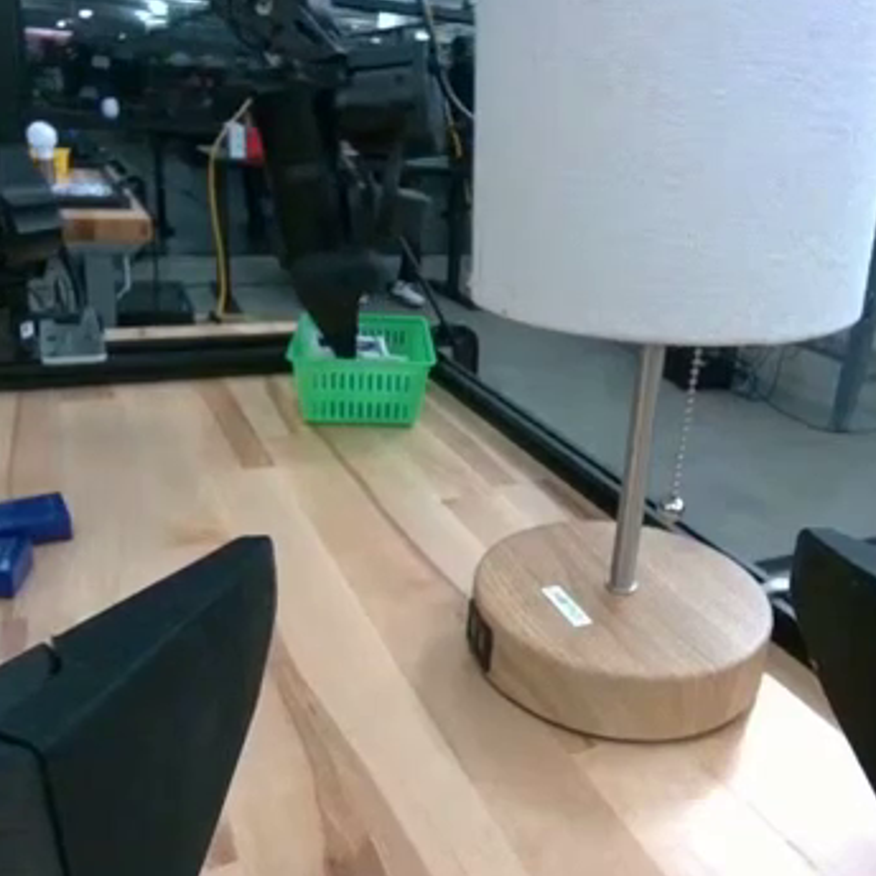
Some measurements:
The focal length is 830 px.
> Quick check: fingertips to the lamp @ <688, 103>, along the approach axis, how far? A rough figure will do. Answer in a sentence.
Along where the gripper points, the separation between its tips and the lamp @ <688, 103> is 18 centimeters.
> What translation, sideways and vertical only, points the jaws at the lamp @ <688, 103>? A rough figure will do. Answer in a sentence.
Before approaching the lamp @ <688, 103>, the arm must first move 5 centimeters right and 6 centimeters up.
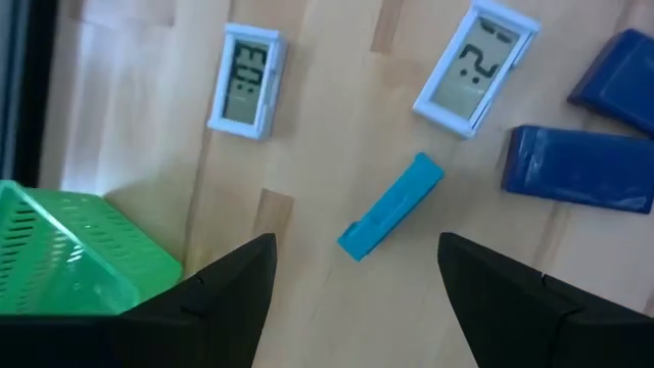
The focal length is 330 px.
> Quick check: fingertips to the small white digital display @ <488, 41>, along the approach axis, how far? A rough figure will do. Answer in a sentence.
Along where the gripper points, the separation between its tips and the small white digital display @ <488, 41> is 8 centimeters.
> What translation, sideways and vertical only, points the jaws at the dark blue rectangle @ <575, 167>? A rough figure will do. Answer in a sentence.
Before approaching the dark blue rectangle @ <575, 167>, the arm must first move 11 centimeters right and 1 centimeter up.
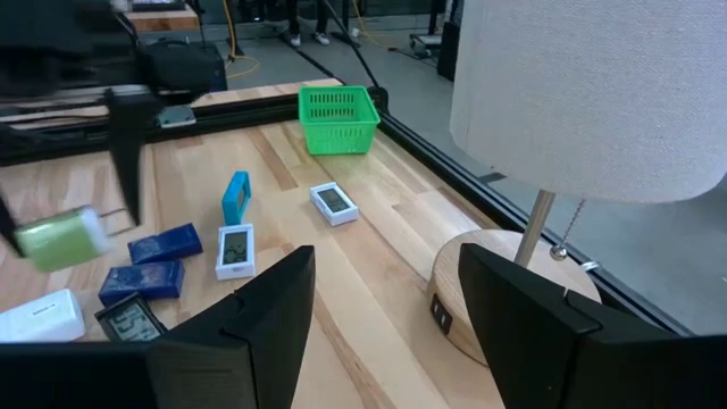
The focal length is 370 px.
> Quick check: fingertips to the dark display @ <235, 239>, along the approach axis, how far? A rough figure will do. Answer in a sentence.
Along where the gripper points, the separation between its tips and the dark display @ <235, 239> is 24 centimeters.
